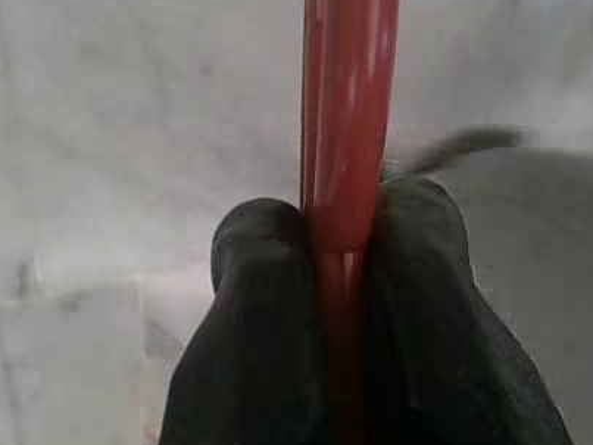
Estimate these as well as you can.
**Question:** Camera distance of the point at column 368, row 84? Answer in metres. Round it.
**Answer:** ~0.07 metres

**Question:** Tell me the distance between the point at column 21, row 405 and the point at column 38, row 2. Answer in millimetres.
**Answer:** ~425 millimetres

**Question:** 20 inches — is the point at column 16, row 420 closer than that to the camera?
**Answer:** no

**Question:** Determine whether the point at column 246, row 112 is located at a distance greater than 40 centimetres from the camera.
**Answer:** yes

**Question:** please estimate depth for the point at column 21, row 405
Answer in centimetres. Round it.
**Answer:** ~64 centimetres

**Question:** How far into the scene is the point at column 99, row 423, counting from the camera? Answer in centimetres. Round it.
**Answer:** ~65 centimetres

